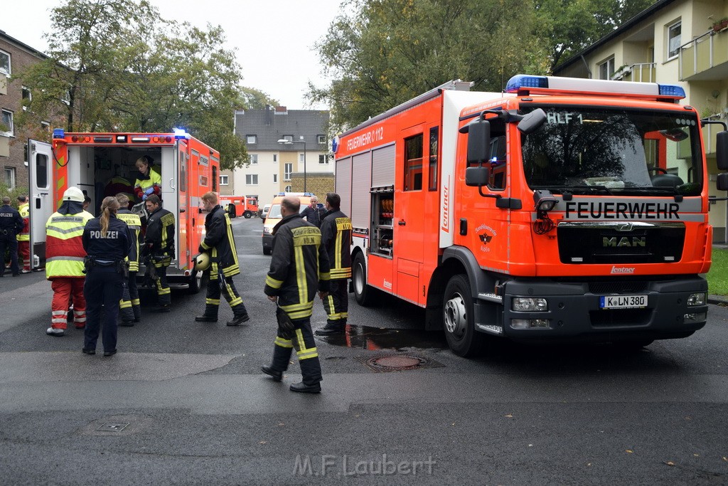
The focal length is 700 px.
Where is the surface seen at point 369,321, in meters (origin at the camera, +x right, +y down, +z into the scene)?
(0.08, 1.12, 10.00)

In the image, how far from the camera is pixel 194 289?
1286 centimetres

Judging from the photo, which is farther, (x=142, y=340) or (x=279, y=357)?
(x=142, y=340)

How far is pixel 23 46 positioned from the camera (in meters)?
35.1

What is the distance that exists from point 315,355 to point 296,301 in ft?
1.63

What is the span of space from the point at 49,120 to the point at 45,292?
10468mm

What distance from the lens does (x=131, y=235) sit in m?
9.79

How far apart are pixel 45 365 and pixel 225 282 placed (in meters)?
2.97

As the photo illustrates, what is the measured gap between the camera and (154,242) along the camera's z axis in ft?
34.0

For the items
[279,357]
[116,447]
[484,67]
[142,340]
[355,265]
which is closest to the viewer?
[116,447]

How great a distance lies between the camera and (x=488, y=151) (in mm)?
6461

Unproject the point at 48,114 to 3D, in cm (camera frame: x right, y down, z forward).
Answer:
(-939, -381, 2097)

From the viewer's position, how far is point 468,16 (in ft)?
83.0

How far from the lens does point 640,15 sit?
83.8 feet

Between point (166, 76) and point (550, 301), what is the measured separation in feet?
113

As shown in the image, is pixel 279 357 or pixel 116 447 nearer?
pixel 116 447

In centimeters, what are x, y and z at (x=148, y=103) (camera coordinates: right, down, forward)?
(-811, -523, 2644)

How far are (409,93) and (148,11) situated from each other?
887 centimetres

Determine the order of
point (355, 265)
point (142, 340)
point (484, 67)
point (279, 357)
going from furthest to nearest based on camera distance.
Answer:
point (484, 67) > point (355, 265) > point (142, 340) > point (279, 357)

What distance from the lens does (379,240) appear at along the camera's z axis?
10289 mm

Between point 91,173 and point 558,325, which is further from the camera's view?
point 91,173

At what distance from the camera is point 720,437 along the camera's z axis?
16.2 ft

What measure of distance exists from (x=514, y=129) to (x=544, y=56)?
2364 cm
